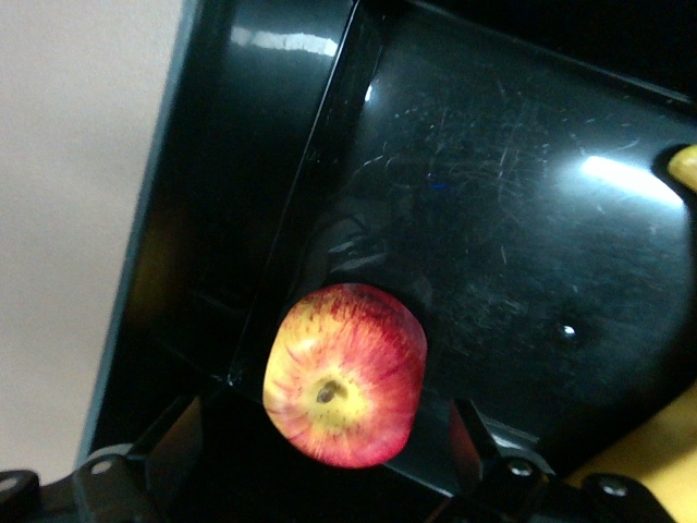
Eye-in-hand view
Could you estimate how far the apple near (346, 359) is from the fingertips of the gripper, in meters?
0.032m
